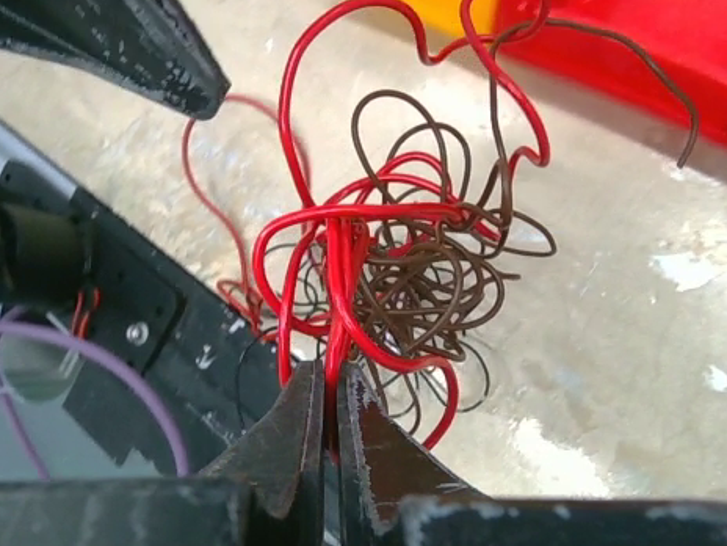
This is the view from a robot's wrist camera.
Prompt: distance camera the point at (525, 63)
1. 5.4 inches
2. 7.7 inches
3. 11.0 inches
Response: 3

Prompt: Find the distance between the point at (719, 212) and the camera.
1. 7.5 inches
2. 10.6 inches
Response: 2

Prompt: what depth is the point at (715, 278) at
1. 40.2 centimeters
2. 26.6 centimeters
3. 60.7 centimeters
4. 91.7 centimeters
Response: 2

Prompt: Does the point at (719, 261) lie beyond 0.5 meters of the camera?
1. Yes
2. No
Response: 2

